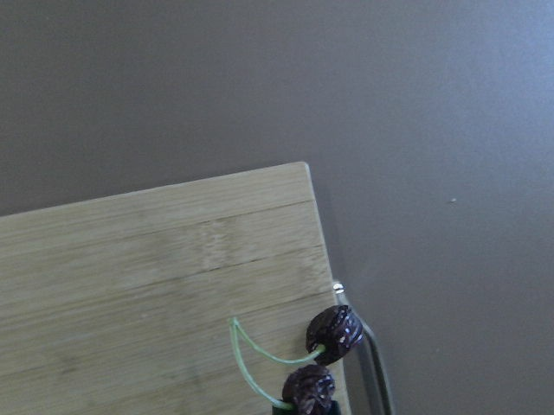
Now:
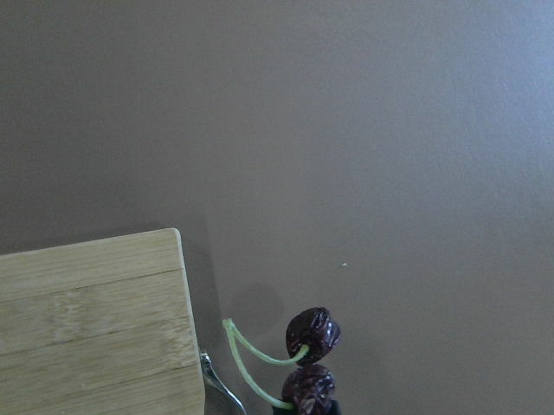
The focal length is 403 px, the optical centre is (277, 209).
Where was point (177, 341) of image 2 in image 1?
[313, 268]
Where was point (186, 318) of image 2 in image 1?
[320, 247]
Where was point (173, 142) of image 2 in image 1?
[288, 82]
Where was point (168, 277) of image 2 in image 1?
[302, 208]
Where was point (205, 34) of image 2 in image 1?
out of view
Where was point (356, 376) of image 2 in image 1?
[469, 308]
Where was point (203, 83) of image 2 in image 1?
[313, 24]
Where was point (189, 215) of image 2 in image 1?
[307, 153]
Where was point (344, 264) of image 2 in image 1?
[454, 200]
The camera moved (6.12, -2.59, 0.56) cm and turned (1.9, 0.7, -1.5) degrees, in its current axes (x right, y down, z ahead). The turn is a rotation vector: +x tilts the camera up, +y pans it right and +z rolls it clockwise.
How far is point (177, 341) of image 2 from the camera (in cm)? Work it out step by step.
Match in image 1: (313, 268)
Lens distortion: small
Corrected for the turn = (313, 268) rotated by (-1.9, -0.7, 1.5) degrees = (306, 283)
Disparity in x = 306 - 177 = 129 px
Pixels from centre = 306 - 277 = 29 px
Depth = (focal length * move right - pixels from centre * move ahead) / disparity = (403 * 6.12 - 29 * 0.56) / 129 = (2466.36 - 16.24) / 129 = 2450.12 / 129 = 19.0 cm
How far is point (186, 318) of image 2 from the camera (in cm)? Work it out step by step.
Match in image 1: (320, 247)
Lens distortion: small
Corrected for the turn = (320, 247) rotated by (-1.9, -0.7, 1.5) degrees = (314, 262)
Disparity in x = 314 - 186 = 128 px
Pixels from centre = 314 - 277 = 37 px
Depth = (focal length * move right - pixels from centre * move ahead) / disparity = (403 * 6.12 - 37 * 0.56) / 128 = (2466.36 - 20.72) / 128 = 2445.64 / 128 = 19.1 cm
